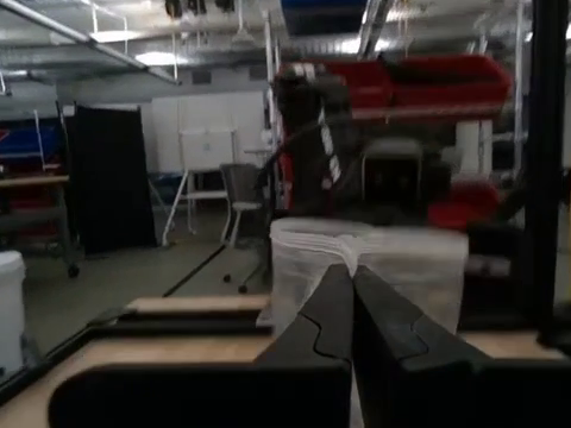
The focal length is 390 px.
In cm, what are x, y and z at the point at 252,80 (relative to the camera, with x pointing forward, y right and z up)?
(497.3, -40.9, 170.7)

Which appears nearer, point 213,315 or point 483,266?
point 483,266

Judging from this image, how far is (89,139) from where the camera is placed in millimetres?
4321

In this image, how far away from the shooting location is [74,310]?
292.0 cm

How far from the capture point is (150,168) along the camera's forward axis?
5.022m

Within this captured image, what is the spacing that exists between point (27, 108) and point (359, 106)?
16.505 feet

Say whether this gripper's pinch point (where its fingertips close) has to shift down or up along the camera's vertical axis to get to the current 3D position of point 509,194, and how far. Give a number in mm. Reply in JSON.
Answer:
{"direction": "up", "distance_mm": 50}

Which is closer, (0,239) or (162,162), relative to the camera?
(0,239)

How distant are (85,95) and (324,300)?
6.049 metres

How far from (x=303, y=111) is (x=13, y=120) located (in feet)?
17.445

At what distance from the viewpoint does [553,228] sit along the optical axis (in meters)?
0.530

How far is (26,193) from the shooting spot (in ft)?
12.222

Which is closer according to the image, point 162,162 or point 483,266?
point 483,266

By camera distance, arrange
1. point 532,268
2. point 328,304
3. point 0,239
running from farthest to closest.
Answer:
point 0,239
point 532,268
point 328,304

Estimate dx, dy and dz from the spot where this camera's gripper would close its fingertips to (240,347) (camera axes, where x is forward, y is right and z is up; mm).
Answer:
(488, -87, -186)

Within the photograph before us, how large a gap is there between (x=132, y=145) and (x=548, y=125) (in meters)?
4.743

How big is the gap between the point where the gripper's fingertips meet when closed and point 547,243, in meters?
0.562

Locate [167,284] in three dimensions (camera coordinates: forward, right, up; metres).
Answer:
(3.409, -1.015, -0.612)

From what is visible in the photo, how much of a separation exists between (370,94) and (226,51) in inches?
144.77

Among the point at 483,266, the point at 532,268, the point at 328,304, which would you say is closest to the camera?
the point at 328,304

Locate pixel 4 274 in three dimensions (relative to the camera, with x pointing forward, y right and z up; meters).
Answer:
(2.090, -1.447, -0.311)

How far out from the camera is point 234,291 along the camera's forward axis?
310.0cm

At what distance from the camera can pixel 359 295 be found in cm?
8.3

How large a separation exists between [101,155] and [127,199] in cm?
55.2

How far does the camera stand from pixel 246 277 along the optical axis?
339.9cm

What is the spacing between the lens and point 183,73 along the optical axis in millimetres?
5098

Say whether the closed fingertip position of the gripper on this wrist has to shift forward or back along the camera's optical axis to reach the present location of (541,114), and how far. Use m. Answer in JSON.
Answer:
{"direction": "forward", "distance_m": 0.402}
